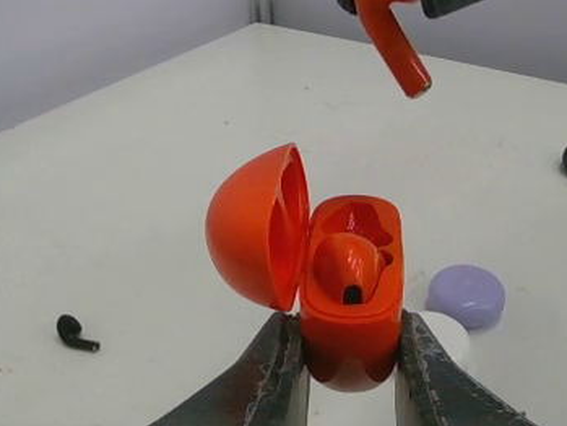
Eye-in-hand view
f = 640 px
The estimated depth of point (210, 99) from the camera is 71.7 centimeters.
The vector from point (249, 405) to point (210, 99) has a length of 64.8 centimeters.
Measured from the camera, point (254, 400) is 9.1 centimeters away.
